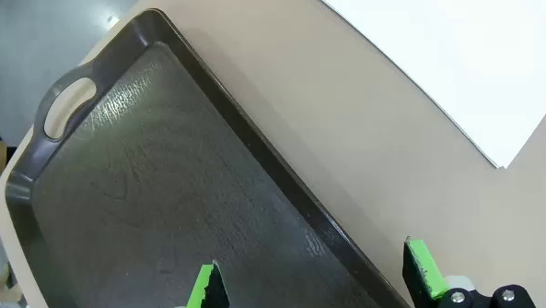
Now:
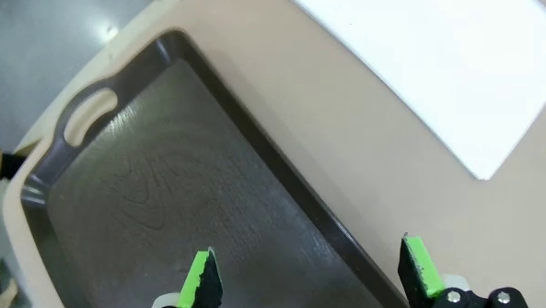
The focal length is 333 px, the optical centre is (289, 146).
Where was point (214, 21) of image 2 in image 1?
out of view
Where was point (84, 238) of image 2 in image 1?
[67, 236]
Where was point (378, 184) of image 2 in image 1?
[380, 174]
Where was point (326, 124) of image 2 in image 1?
[319, 107]
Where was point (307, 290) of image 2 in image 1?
[299, 295]
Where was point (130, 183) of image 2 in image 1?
[109, 178]
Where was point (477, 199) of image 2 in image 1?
[493, 190]
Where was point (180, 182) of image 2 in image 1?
[159, 175]
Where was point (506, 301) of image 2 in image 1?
on the gripper
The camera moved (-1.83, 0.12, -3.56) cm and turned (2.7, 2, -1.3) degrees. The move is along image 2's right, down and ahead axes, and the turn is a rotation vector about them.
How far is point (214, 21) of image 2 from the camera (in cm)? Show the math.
Same point in image 1: out of view, so can't triangulate
Estimated depth ≈ 34.1 cm
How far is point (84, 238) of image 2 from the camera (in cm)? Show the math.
Same point in image 1: (67, 236)
Lens distortion: too large to triangulate
Estimated depth ≈ 30.2 cm
